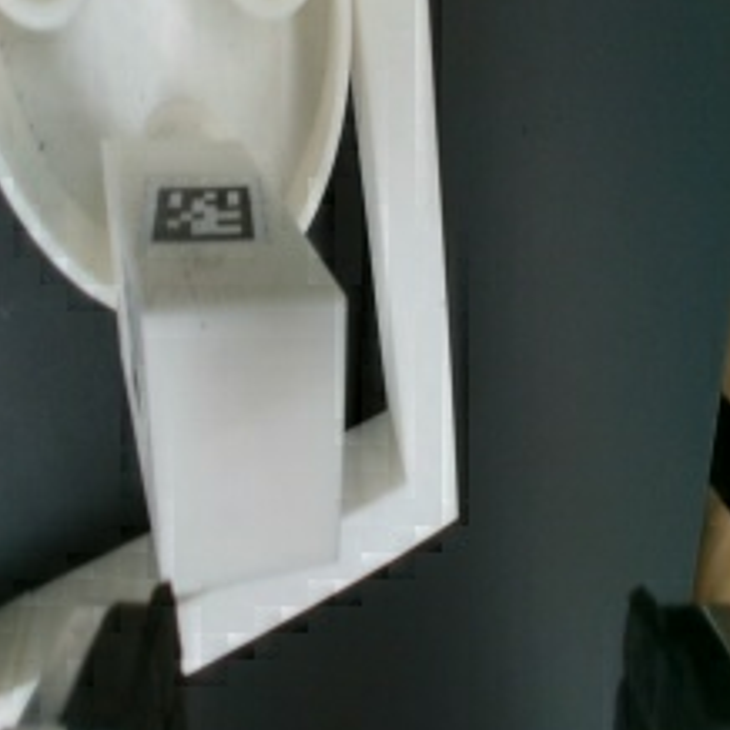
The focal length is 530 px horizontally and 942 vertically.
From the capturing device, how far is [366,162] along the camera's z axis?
18.1cm

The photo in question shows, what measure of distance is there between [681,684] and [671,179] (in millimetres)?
196

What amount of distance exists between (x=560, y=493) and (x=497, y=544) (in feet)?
0.117

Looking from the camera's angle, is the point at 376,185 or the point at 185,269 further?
the point at 376,185

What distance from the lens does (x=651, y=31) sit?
209mm

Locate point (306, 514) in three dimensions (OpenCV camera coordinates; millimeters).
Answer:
(-12, 17, 109)

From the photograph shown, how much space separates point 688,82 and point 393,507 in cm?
15.8

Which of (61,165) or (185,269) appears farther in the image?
(61,165)

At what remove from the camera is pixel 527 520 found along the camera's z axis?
273 millimetres

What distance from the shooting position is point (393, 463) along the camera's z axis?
0.214 metres

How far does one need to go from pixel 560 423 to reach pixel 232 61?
0.588 ft

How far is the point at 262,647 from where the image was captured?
0.838 ft

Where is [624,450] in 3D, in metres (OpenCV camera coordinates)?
(0.134, 0.025, 0.274)

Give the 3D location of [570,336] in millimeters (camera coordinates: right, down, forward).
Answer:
(95, -7, 244)

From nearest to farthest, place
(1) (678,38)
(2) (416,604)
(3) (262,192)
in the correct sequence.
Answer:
(3) (262,192)
(1) (678,38)
(2) (416,604)

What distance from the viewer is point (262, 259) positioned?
10.5cm

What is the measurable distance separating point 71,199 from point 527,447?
200 millimetres

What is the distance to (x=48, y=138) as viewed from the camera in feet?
0.527

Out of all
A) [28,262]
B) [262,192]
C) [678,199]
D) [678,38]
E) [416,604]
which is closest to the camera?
[262,192]

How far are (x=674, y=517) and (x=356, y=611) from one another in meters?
0.183

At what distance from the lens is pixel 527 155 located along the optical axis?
212 millimetres

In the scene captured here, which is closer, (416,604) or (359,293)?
(359,293)

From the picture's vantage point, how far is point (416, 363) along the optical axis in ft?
0.628
